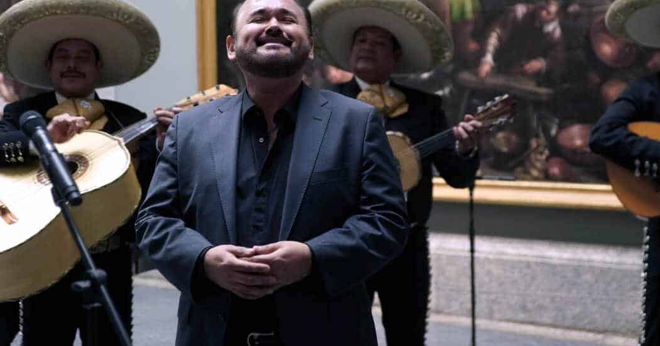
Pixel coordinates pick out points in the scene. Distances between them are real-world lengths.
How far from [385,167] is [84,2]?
195 cm

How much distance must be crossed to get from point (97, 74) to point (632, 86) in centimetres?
229

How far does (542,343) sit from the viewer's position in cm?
621

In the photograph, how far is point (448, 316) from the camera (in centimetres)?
701

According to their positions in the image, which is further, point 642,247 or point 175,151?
point 642,247

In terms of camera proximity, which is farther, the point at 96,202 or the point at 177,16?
the point at 177,16

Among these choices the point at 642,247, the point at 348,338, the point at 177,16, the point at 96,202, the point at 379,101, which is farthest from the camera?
the point at 177,16

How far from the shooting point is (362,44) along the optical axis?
4.48m

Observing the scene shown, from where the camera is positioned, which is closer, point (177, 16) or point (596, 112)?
point (596, 112)

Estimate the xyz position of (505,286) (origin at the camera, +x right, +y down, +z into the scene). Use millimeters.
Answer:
(1180, 766, 6718)

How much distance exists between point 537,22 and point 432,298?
2040 mm

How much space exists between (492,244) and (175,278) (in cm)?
467

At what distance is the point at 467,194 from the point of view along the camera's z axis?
7012mm

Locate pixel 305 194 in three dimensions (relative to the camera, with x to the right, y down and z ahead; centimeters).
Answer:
(-6, 5, 249)

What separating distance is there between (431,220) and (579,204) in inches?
46.9

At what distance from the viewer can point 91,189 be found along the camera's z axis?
3563 millimetres

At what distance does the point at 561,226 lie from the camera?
666cm

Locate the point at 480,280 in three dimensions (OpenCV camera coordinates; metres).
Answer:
(1.03, 0.73, 6.83)

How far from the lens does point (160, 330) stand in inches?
269

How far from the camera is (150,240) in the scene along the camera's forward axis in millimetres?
2529

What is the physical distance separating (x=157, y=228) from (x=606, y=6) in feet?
15.0

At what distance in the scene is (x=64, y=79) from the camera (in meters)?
4.08

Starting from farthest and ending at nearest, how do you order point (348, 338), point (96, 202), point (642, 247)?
point (642, 247), point (96, 202), point (348, 338)
